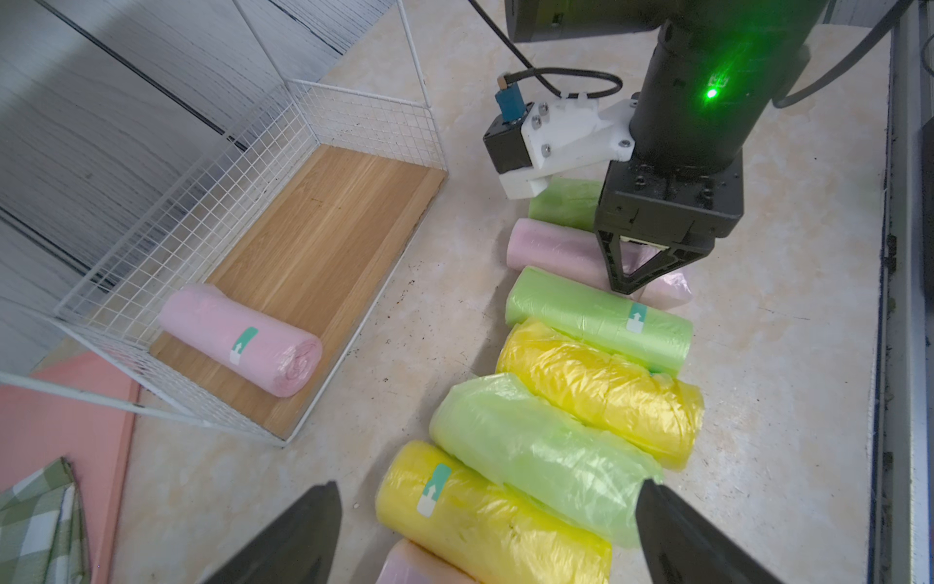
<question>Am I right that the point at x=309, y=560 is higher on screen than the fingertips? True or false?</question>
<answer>false</answer>
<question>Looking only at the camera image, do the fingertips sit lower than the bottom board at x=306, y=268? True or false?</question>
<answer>true</answer>
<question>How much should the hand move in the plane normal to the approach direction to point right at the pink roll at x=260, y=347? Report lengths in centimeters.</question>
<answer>left: 16.2 cm, down: 4.5 cm</answer>
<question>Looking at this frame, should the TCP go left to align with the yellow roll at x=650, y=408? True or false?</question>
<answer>false</answer>
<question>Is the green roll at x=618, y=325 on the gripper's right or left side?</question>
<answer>right</answer>
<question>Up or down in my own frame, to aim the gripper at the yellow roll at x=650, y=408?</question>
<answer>down</answer>
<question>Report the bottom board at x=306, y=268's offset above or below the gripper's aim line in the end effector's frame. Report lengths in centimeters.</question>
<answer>down: 2.7 cm</answer>
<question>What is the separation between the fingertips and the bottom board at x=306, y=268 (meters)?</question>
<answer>0.307 m</answer>
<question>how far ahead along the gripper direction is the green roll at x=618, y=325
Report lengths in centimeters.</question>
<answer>13.3 cm</answer>
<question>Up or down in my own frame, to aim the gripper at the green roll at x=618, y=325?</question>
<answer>down</answer>
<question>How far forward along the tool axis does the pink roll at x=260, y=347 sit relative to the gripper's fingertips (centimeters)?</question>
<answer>14.3 cm</answer>
